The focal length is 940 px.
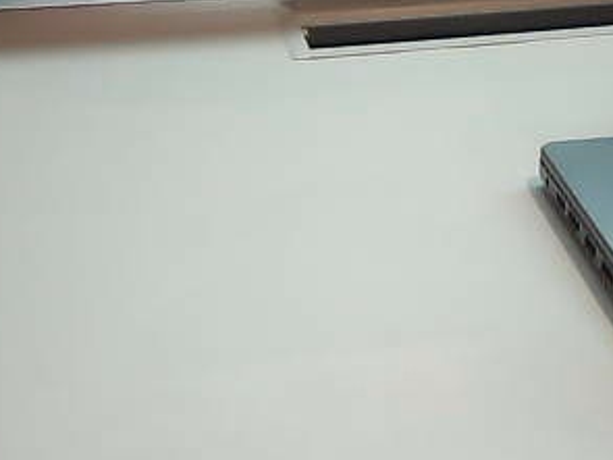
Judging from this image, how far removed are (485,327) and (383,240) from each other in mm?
81

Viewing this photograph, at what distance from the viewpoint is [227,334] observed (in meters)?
0.388

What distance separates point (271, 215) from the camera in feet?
1.546

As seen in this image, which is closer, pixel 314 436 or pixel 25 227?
pixel 314 436

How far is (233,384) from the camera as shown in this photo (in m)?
0.360

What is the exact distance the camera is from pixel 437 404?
34.4cm

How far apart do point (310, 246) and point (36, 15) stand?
42.8 centimetres

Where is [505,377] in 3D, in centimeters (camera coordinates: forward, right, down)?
(35.4, 7.6, 5.6)

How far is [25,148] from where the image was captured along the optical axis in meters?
0.550

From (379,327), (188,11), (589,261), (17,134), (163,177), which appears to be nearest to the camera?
(379,327)

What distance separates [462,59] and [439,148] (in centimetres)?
14.3

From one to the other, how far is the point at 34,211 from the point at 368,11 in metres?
0.359

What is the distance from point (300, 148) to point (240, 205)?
0.228 feet

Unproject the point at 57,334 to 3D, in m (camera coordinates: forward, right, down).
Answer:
(0.394, -0.102, 0.043)

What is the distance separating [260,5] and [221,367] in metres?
0.468

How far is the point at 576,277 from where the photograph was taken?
409mm

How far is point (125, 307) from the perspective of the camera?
40.8 centimetres

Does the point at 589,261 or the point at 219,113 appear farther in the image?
the point at 219,113

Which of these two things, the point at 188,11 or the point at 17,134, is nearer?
the point at 17,134

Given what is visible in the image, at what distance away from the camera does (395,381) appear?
0.356 meters

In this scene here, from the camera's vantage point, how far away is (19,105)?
1.989 feet

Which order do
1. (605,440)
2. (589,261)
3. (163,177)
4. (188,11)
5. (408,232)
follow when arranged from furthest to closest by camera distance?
(188,11) > (163,177) > (408,232) > (589,261) > (605,440)

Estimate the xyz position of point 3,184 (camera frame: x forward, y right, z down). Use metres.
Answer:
(0.514, -0.162, -0.024)
